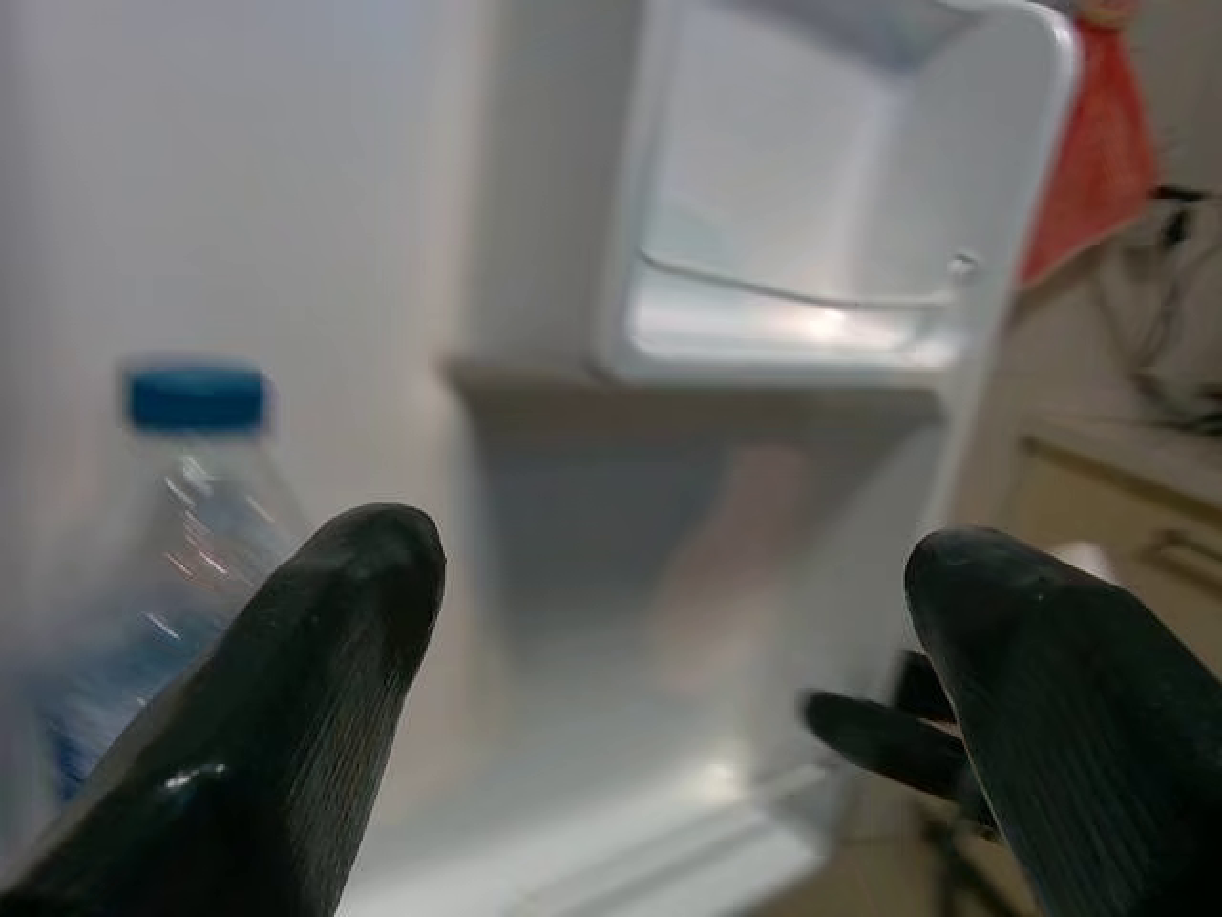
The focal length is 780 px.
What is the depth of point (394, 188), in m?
0.228
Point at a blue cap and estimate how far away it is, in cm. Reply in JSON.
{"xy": [172, 396], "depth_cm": 17.1}
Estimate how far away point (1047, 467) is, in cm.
101.7
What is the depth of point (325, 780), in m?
0.066
